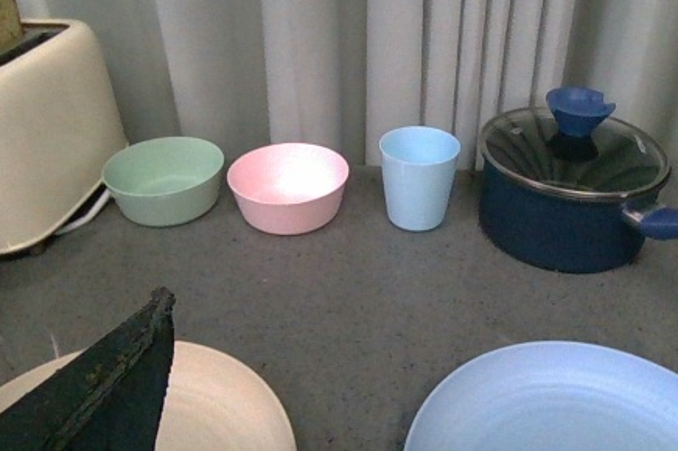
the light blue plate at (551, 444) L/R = right
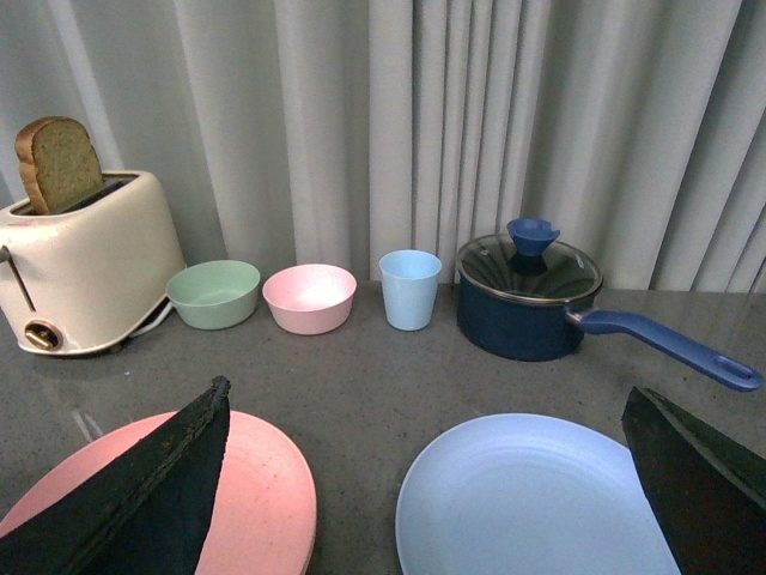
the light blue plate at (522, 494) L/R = right
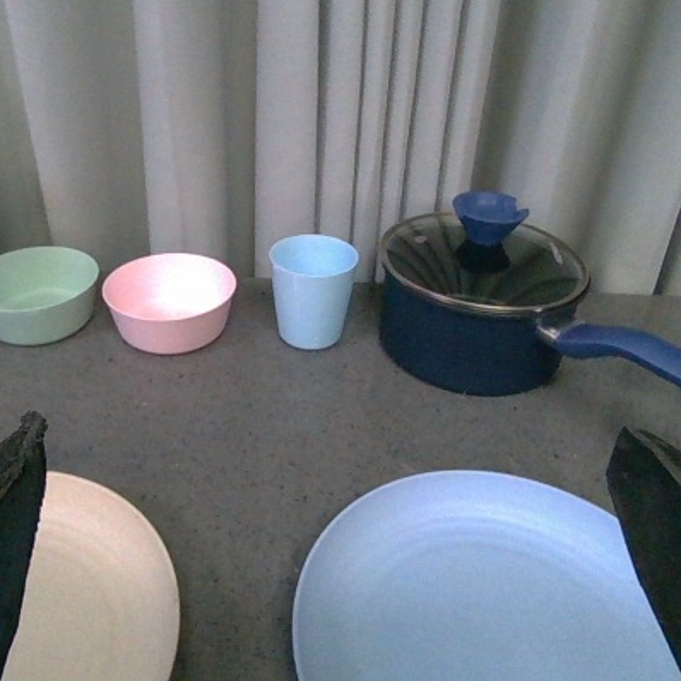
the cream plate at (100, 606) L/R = left
